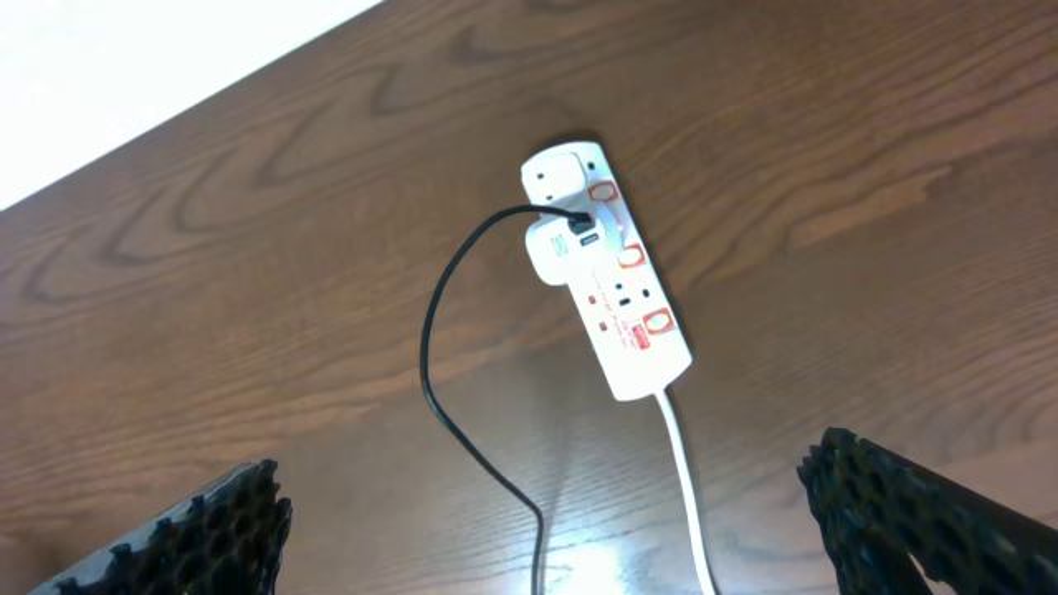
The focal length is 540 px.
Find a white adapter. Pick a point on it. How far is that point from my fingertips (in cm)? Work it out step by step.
Where the fingertips would meet: at (522, 492), depth ≈ 9.5 cm
White adapter: at (592, 258), depth ≈ 38.8 cm
Ahead = object depth − fingertip depth = 38.8 − 9.5 = 29.3 cm
Right of the fingertips ≈ 5.0 cm
Down from the fingertips ≈ -6.1 cm
Distance = √(ahead² + right² + down²) = √(29.3² + 5.0² + (-6.1)²) = 30.3 cm
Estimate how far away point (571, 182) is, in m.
0.42
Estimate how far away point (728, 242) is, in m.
0.42
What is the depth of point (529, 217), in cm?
45.7
